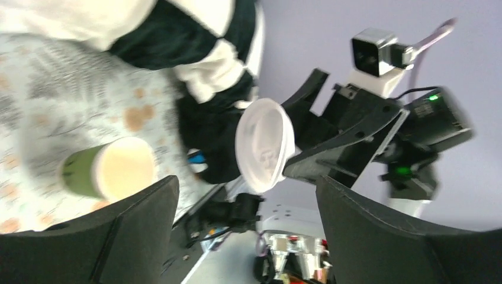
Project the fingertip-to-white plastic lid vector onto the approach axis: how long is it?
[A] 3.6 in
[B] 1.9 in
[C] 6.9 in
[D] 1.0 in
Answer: [A]
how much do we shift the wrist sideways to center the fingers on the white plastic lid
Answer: 0.6 in to the right.
